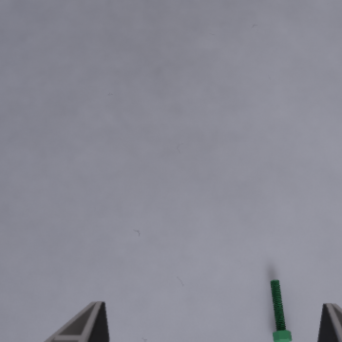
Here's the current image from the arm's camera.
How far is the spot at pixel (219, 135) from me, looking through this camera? 12.3 inches
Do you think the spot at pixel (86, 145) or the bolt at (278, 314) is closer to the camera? The bolt at (278, 314)
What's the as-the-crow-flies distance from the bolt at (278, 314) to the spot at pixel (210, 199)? 3.5 inches
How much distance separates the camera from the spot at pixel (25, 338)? 9.5 inches
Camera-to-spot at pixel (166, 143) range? 12.2 inches
